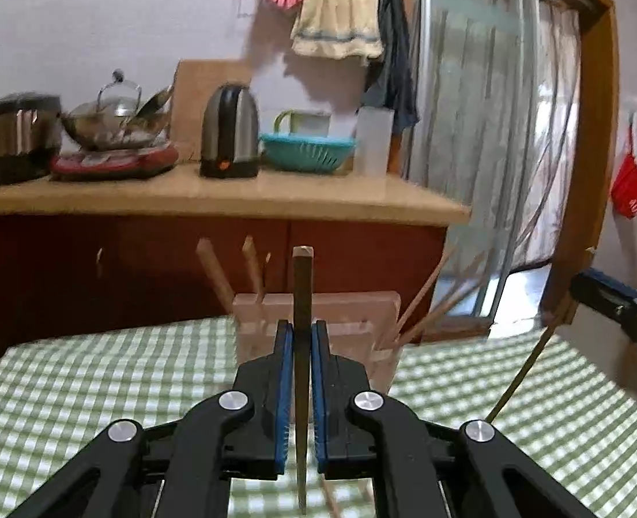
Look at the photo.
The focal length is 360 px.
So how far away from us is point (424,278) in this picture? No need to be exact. 82 centimetres.
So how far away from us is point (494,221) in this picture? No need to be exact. 168 centimetres.
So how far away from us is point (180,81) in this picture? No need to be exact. 100 centimetres.
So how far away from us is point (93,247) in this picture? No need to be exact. 63 centimetres.
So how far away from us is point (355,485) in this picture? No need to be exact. 31 centimetres.
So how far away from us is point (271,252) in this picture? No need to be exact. 71 centimetres.
